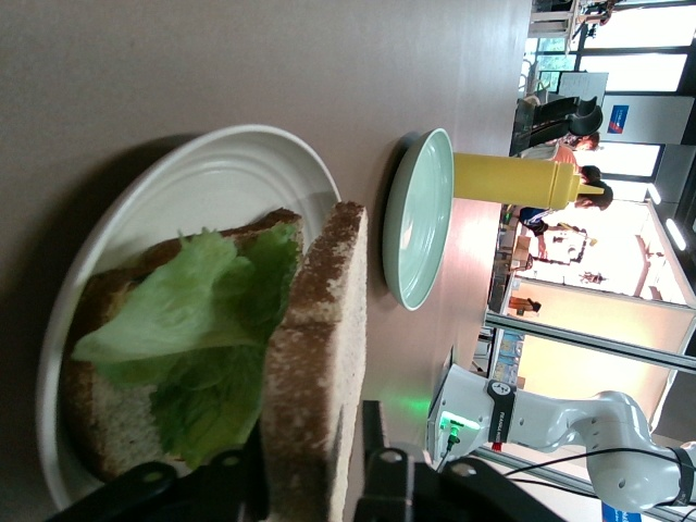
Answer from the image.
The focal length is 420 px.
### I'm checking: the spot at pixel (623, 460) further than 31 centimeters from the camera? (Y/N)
Y

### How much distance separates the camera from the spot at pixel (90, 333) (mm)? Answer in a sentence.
The spot at pixel (90, 333) appears at a camera distance of 134 millimeters.

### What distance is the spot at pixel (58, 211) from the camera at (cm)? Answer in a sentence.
Seen from the camera, the spot at pixel (58, 211) lies at a depth of 14.2 centimeters.

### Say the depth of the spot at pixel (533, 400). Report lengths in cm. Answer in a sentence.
The distance from the camera to the spot at pixel (533, 400) is 84.2 centimeters.

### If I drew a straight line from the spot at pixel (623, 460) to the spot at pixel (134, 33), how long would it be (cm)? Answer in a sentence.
The distance of the spot at pixel (623, 460) from the spot at pixel (134, 33) is about 90.7 centimeters.

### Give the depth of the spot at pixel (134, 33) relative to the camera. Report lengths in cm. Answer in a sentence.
The estimated depth of the spot at pixel (134, 33) from the camera is 15.6 centimeters.

